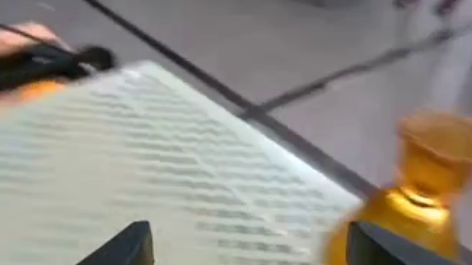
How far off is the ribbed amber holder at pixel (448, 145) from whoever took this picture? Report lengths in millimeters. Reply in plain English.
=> The ribbed amber holder at pixel (448, 145) sits 192 mm from the camera.
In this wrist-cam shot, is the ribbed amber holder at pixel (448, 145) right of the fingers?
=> yes
